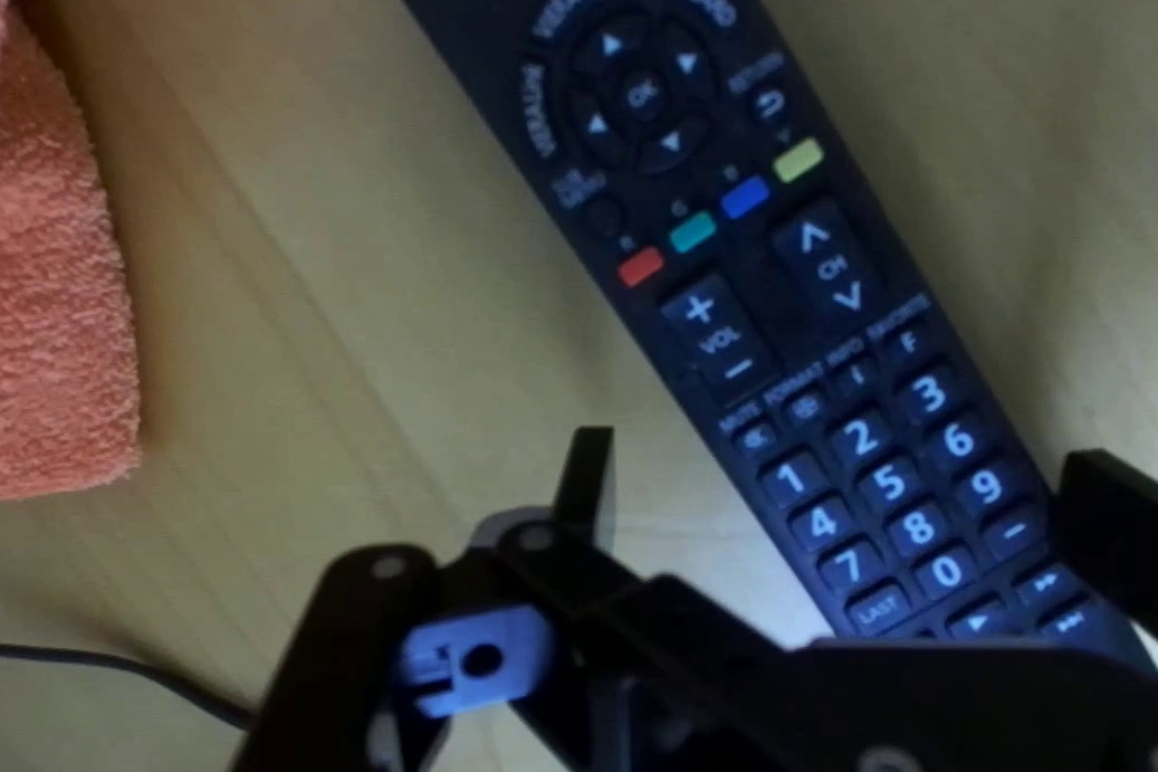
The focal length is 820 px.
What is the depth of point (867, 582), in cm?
15.8
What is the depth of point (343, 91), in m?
0.165
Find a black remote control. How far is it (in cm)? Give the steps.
Pixel: (622, 64)
Edge pixels: (668, 384), (893, 230)
Apparent span = √((893 − 668)² + (384 − 230)²) = 273 px
True span ≈ 4.8 cm
Depth = focal length × true span ÷ apparent span = 820 × 4.8 ÷ 273 = 14.4 cm
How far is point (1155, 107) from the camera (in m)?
0.156
